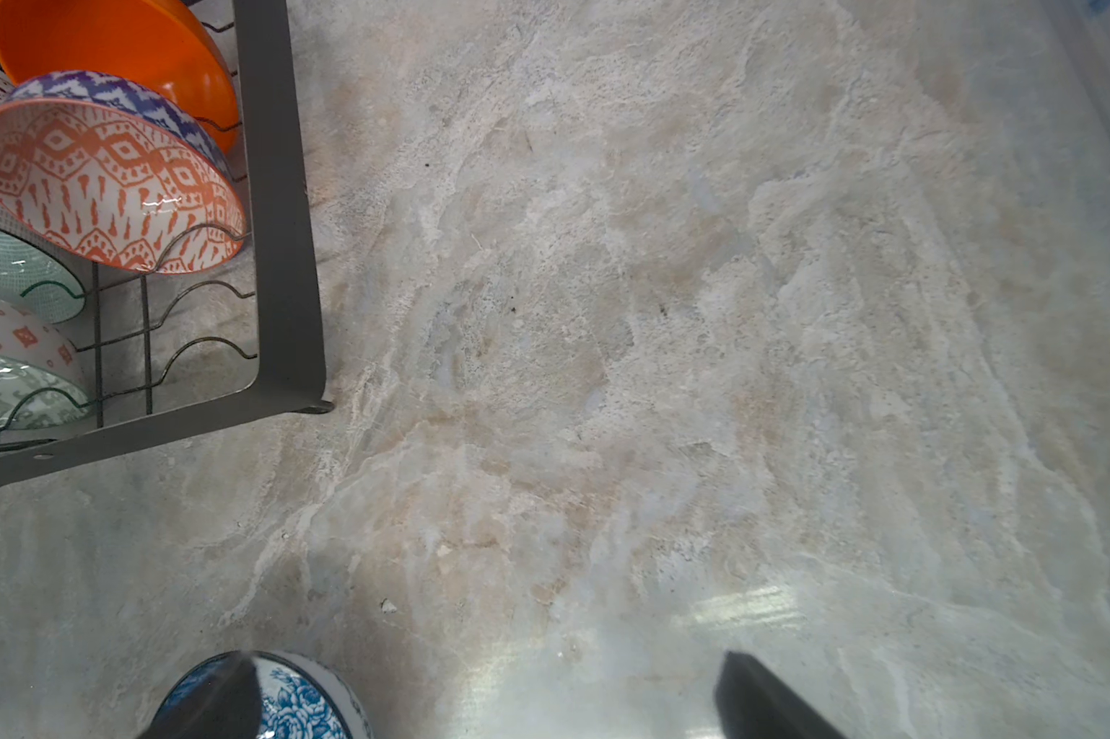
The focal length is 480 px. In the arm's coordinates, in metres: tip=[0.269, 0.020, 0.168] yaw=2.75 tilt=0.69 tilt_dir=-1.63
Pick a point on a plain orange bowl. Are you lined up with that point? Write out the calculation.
Plain orange bowl: pixel (67, 20)
Where the gripper would land if lowered vertically: (564, 567)
Gap right in the picture ≈ -0.248 m
Gap up in the picture ≈ 0.270 m
Picture right, in the arm's axes = (cos(yaw), sin(yaw)) = (cos(2.75), sin(2.75)) = (-0.924, 0.382)
Picture up, in the arm's axes = (-sin(yaw), cos(yaw)) = (-0.382, -0.924)
Move = gap right × picture right + gap up × picture up = -0.248 × (-0.924, 0.382) + 0.270 × (-0.382, -0.924) = (0.126, -0.344) m
Goal = tip + move = (0.269, 0.020) + (0.126, -0.344) = (0.395, -0.324) m
Distance to move = √(0.126² + (-0.344)²) = 0.366 m
Lined up (within 0.02 m)? 0.366 ≥ 0.02, so no
